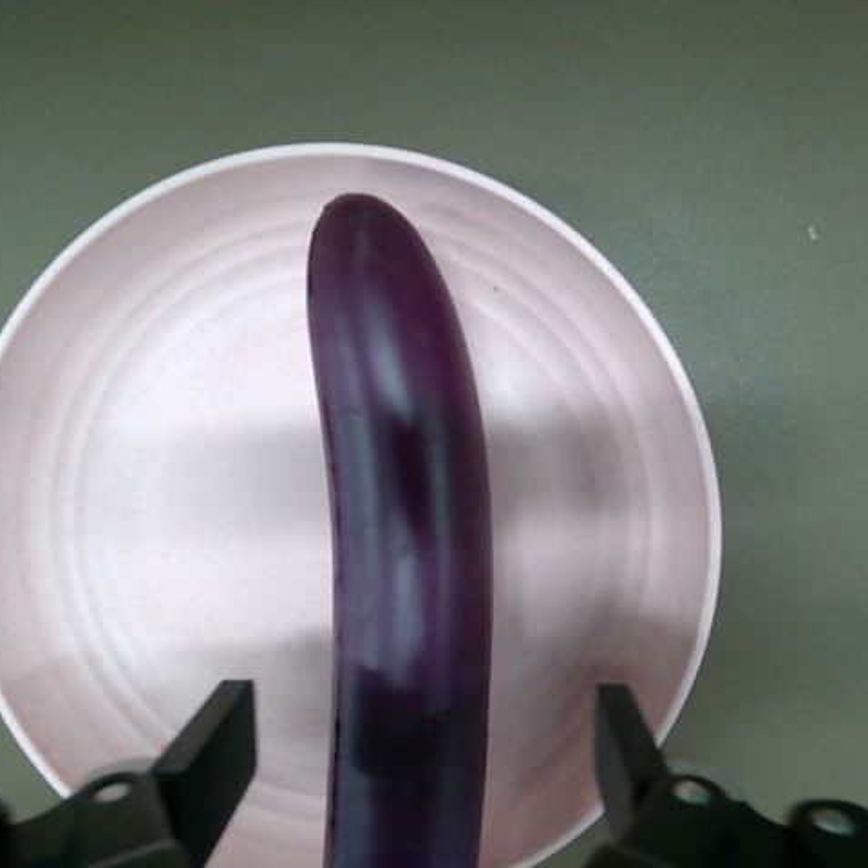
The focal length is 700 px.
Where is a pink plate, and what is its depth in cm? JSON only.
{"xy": [145, 559], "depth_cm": 19.8}
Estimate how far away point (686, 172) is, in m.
0.192
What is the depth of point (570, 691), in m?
0.190
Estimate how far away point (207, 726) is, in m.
0.132
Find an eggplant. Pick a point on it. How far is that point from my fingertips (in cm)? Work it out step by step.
Where the fingertips would meet: pixel (426, 706), depth ≈ 16.4 cm
Eggplant: pixel (389, 353), depth ≈ 14.8 cm
Ahead = object depth − fingertip depth = 14.8 − 16.4 = -1.6 cm
Right of the fingertips ≈ -0.7 cm
Down from the fingertips ≈ -8.1 cm
Total distance = √(ahead² + right² + down²) = √((-1.6)² + (-0.7)² + (-8.1)²) = 8.3 cm
